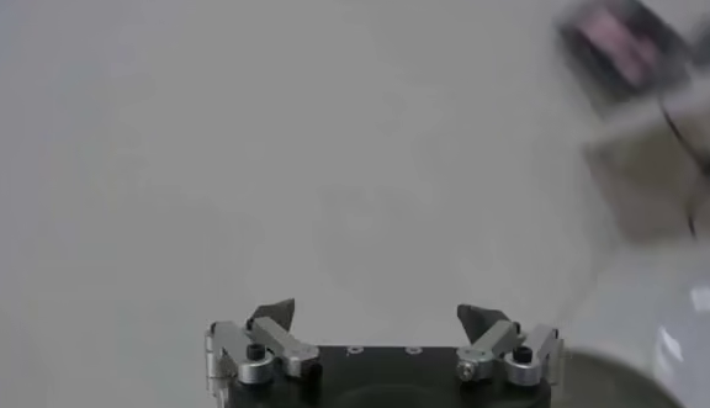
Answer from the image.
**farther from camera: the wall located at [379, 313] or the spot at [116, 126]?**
the wall located at [379, 313]

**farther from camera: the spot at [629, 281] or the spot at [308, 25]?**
the spot at [629, 281]

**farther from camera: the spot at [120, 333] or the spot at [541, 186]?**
the spot at [541, 186]

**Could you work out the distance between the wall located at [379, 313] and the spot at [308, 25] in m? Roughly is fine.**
0.45m

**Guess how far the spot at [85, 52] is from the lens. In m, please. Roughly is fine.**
0.49m

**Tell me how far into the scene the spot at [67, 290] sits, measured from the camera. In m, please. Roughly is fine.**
0.44m

